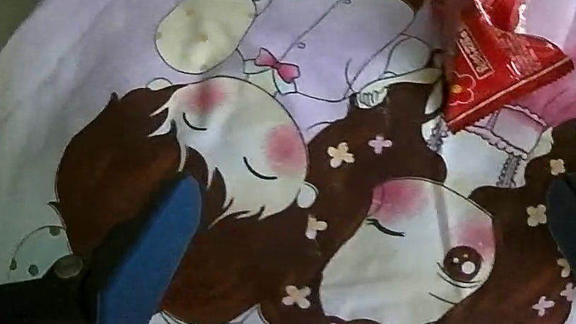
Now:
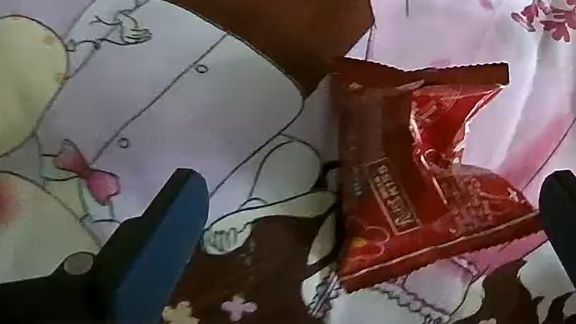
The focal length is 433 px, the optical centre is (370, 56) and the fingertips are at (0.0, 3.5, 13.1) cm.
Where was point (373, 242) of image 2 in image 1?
[465, 88]
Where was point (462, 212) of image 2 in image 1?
[517, 59]
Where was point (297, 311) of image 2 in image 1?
[419, 145]
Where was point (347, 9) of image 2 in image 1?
out of view
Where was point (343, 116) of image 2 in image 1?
[441, 20]
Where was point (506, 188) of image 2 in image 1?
[545, 42]
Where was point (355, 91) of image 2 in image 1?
out of view
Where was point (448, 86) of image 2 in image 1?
out of view
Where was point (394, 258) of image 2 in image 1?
[481, 102]
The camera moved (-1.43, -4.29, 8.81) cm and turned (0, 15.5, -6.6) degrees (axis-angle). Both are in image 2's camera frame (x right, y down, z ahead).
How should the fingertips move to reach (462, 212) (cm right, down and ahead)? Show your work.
Match in image 1: (517, 59)
Lens distortion: small
With the camera's turn undone = (517, 59) rotated by (0, -15.5, 6.6) degrees = (394, 68)
Disparity in y = 68 − 212 = -144 px
Pixels from centre = 68 − 56 = 12 px
Depth = (focal length × move down − pixels from centre × move ahead) / disparity = (433 × (-4.29) − 12 × 8.81) / (-144) = (-1857.57 − 105.72) / (-144) = -1963.29 / (-144) = 13.6 cm
Right of the camera ≈ 3.1 cm
Down from the camera ≈ 5.3 cm
Offset = (right, down, depth) − fingertips = (3.1, 5.3, 13.6) − (0.0, 3.5, 13.1) = (3.1, 1.8, 0.5) cm
If I closed now, would that point be between the fingertips? no
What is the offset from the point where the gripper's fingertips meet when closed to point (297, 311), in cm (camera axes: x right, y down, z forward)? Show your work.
Match in image 1: (419, 145)
Lens distortion: too large to triangulate
Depth ≈ 12.9 cm
Right of the camera ≈ -2.5 cm
Down from the camera ≈ 8.8 cm
Offset = (right, down, depth) − fingertips = (-2.5, 8.8, 12.9) − (0.0, 3.5, 13.1) = (-2.5, 5.3, -0.2) cm
If I closed now, would that point be between the fingertips? no
